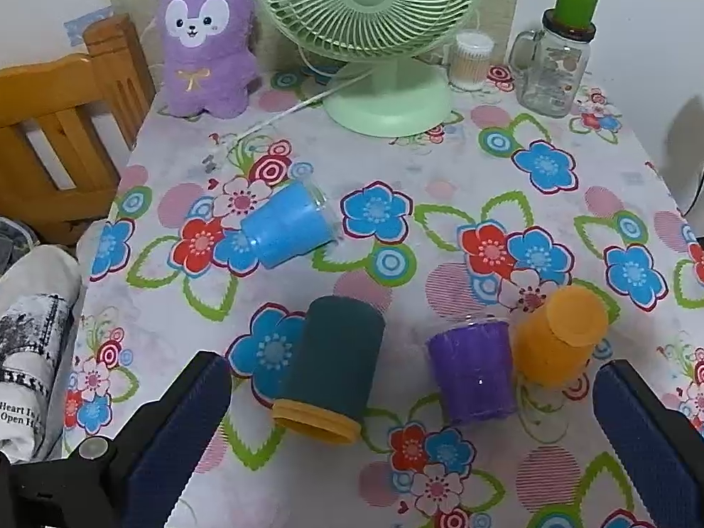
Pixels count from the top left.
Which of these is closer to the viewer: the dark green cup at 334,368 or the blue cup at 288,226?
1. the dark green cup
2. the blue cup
1. the dark green cup
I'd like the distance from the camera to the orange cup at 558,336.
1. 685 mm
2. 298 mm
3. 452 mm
2. 298 mm
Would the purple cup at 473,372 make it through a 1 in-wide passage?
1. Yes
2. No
2. No
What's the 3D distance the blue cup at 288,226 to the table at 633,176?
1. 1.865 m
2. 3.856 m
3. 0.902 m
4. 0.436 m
4. 0.436 m
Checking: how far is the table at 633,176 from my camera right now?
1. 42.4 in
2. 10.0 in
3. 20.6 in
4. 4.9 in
3. 20.6 in
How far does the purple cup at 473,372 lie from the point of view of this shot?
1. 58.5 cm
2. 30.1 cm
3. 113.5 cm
2. 30.1 cm
